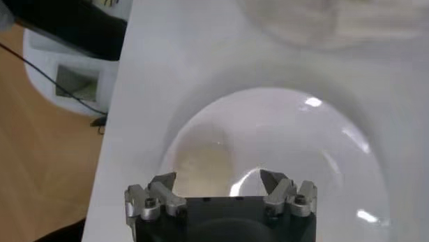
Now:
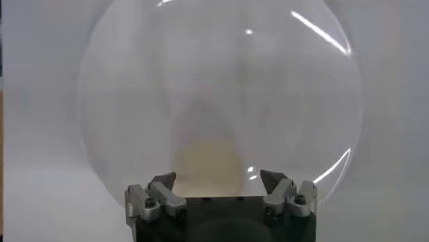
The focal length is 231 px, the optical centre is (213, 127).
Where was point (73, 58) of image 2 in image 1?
[156, 140]
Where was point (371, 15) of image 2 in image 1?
[403, 148]
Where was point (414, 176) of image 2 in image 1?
out of view
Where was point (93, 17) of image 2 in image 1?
[178, 111]
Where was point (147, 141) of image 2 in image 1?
hidden
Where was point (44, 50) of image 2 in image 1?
[136, 130]
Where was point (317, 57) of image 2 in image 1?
[352, 177]
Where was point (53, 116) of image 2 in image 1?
[132, 183]
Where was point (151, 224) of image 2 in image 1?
on the gripper
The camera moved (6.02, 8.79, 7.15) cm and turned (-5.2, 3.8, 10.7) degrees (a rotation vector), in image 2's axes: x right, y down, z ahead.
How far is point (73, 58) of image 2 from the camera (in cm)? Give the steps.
Same point in image 1: (156, 140)
Lens distortion: small
Corrected for the turn = (156, 140) rotated by (5.2, -3.8, -10.7) degrees = (141, 131)
Shift in y = 131 - 58 = 73 px
Pixels from centre = 131 - 127 = 4 px
Depth = (focal length * move down - pixels from centre * move ahead) / shift = (231 * 8.79 - 4 * 7.15) / 73 = (2030.49 - 28.6) / 73 = 2001.89 / 73 = 27.4 cm
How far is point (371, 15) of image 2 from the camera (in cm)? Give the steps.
Same point in image 1: (403, 148)
Lens distortion: small
Corrected for the turn = (403, 148) rotated by (5.2, -3.8, -10.7) degrees = (378, 94)
Shift in y = 94 - 15 = 79 px
Pixels from centre = 94 - 127 = -33 px
Depth = (focal length * move down - pixels from centre * move ahead) / shift = (231 * 8.79 - (-33) * 7.15) / 79 = (2030.49 - (-235.95)) / 79 = 2266.44 / 79 = 28.7 cm
